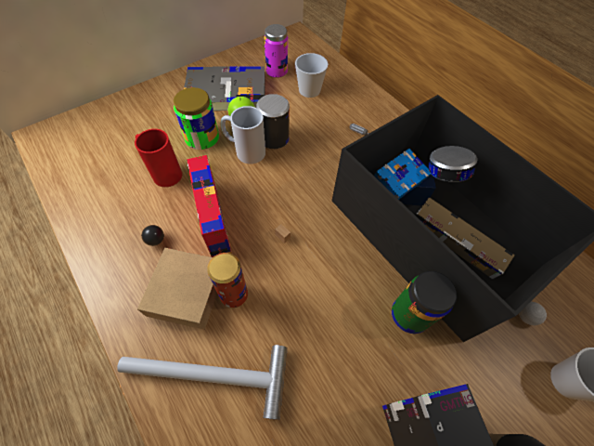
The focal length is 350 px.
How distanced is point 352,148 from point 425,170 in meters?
0.168

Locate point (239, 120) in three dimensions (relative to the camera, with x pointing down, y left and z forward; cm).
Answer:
(-23.3, 13.0, 80.0)

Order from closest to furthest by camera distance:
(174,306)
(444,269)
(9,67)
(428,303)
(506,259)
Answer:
(428,303)
(444,269)
(174,306)
(506,259)
(9,67)

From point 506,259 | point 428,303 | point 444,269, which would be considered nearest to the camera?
point 428,303

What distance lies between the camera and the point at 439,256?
0.569 m

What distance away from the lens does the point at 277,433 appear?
0.560m

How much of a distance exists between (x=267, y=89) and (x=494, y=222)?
66.4cm

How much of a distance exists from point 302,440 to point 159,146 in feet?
2.094

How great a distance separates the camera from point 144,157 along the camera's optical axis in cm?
71.5

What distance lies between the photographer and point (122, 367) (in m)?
0.581

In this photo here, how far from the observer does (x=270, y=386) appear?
57.1 cm

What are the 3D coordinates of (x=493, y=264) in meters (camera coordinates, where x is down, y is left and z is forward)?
(0.078, -0.370, 0.663)

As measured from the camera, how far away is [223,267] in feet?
1.831

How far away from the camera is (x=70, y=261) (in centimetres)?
70.0

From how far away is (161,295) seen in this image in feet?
2.043

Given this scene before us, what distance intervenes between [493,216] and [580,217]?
0.168 m

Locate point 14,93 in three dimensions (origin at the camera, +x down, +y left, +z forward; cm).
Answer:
(-30.0, 65.4, 81.4)

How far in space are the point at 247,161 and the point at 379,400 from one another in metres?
0.566

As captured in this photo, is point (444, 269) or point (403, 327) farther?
point (403, 327)

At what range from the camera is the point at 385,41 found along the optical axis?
3.866ft

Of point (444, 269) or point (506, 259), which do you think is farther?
point (506, 259)

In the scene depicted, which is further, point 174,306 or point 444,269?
point 174,306

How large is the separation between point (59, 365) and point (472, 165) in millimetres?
1353
